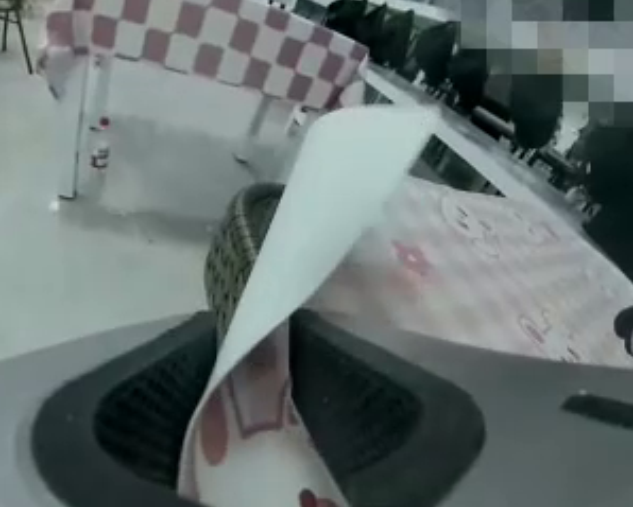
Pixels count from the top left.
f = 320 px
Input: need distance the surface at x=52, y=41 to the surface at x=49, y=43
(in cm)
Output: Around 0.7 cm, point to point.
Input: need distance the surface at x=198, y=228 to the surface at x=491, y=126
(in cm)
Output: Around 181.6 cm, point to point.
Input: need distance the surface at x=236, y=141 to the surface at x=491, y=323
(in cm)
Output: Around 169.6 cm, point to point.
Input: What distance separates the surface at x=474, y=323 from the camera in cm?
Output: About 22.2 cm.
Input: The surface at x=198, y=228 nearer to the lens than the surface at x=52, y=41? Yes or no?
Output: no
Input: How far off is the surface at x=491, y=323 from whoever took this picture in cm?
Output: It's roughly 23.3 cm from the lens.
Input: So how far away from us is the surface at x=491, y=126 in this picture in cm?
Output: 182.2 cm from the camera.
